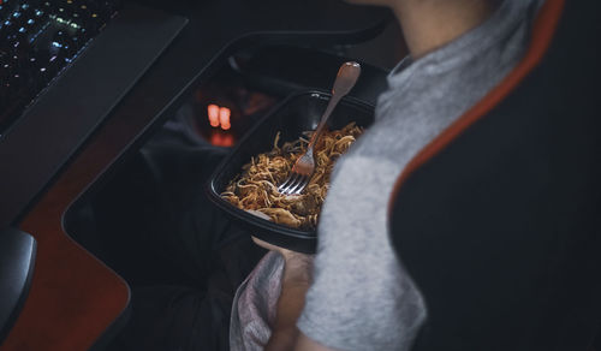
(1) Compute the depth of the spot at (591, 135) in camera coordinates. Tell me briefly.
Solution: Approximately 26.6 inches.
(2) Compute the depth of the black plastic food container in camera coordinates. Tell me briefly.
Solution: Approximately 38.3 inches.
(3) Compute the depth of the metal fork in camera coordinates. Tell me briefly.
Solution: Approximately 38.0 inches.
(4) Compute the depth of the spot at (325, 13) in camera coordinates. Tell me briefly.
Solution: Approximately 42.4 inches.
